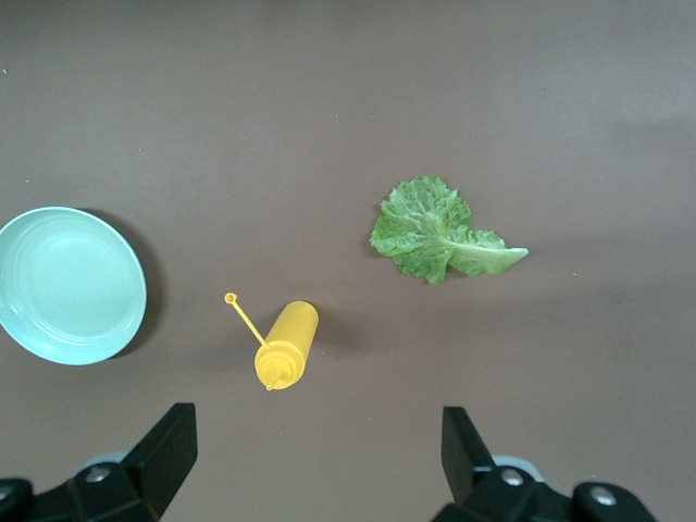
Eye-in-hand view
Operator: Which direction, right or left, gets the yellow squeeze bottle over to the green lettuce leaf?
Robot: right
Operator: Is 40 centimetres forward too far, in the sense that the gripper's fingertips would go past the yellow squeeze bottle?
Robot: yes
Operator: For moving the yellow squeeze bottle to the green lettuce leaf, state the direction in the image: up or down.
Robot: up
